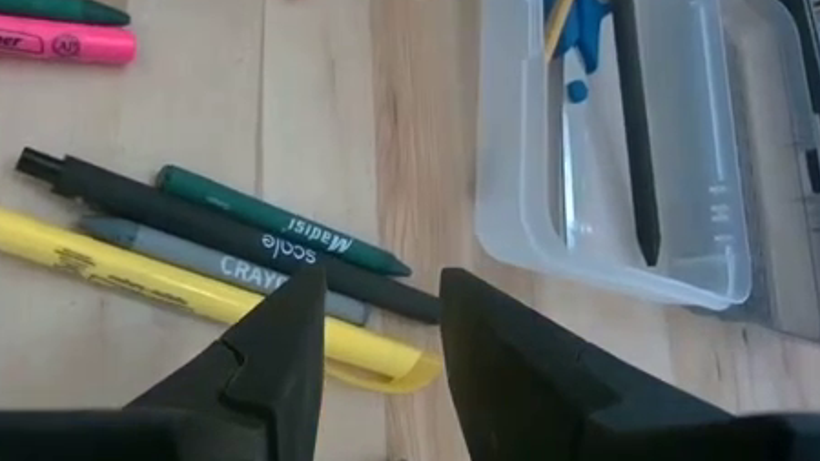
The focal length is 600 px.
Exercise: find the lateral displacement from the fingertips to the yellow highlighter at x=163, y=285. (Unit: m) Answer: 0.053 m left.
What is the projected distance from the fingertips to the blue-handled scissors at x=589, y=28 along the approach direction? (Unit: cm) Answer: 18.6 cm.
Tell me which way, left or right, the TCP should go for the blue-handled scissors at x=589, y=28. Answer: Right.
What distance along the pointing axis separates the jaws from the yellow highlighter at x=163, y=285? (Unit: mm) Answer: 36 mm.
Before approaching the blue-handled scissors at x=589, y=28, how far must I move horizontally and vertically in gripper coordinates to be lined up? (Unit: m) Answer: 0.109 m right, 0.029 m up.
